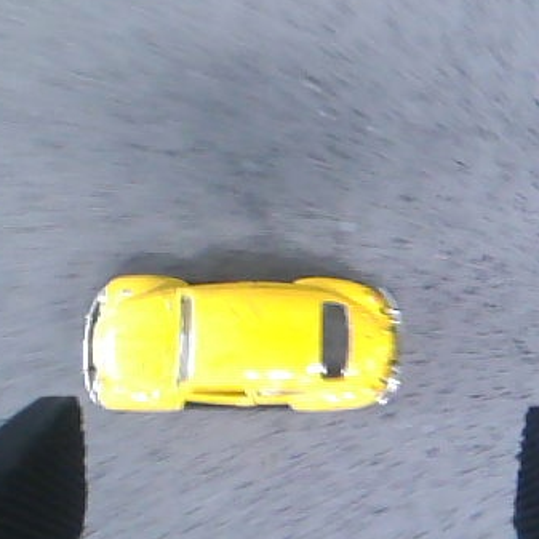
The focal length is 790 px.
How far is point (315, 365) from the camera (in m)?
0.256
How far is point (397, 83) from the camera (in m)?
0.307
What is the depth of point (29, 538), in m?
0.097
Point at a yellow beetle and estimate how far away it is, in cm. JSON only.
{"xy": [307, 343], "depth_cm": 25.6}
